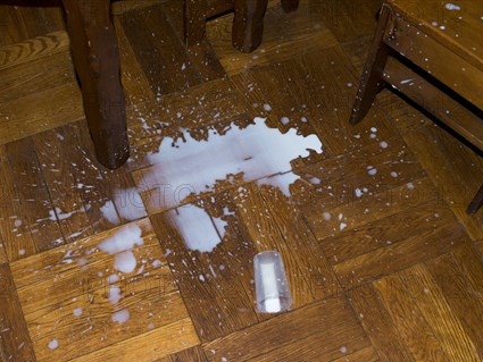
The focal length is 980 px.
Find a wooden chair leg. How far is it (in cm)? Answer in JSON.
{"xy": [372, 70], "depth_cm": 168.0}
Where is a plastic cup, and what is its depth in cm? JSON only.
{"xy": [271, 283], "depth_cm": 163.6}
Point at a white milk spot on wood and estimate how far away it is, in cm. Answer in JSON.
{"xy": [222, 161], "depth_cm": 175.2}
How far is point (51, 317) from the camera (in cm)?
161.6
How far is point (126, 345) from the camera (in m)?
1.592
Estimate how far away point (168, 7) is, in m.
1.928
